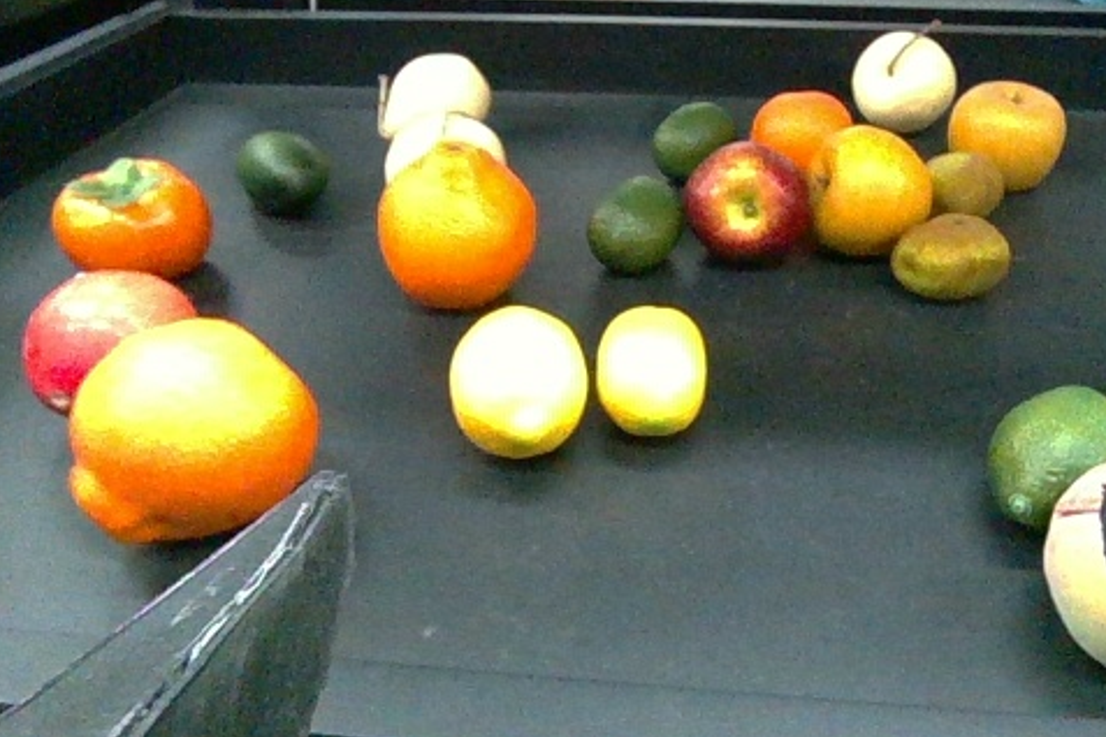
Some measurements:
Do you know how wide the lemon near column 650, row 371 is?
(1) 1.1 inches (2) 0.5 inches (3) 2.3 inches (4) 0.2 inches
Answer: (3) 2.3 inches
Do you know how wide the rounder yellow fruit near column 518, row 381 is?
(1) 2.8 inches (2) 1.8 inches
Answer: (1) 2.8 inches
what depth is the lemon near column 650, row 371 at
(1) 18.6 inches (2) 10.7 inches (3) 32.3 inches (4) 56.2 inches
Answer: (1) 18.6 inches
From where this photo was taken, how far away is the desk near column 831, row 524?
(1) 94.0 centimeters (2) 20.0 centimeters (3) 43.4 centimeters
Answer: (3) 43.4 centimeters
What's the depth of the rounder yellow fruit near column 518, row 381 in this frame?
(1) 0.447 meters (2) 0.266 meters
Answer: (1) 0.447 meters
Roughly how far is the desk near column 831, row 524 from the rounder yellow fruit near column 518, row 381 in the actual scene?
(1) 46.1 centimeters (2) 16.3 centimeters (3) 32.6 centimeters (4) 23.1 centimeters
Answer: (2) 16.3 centimeters
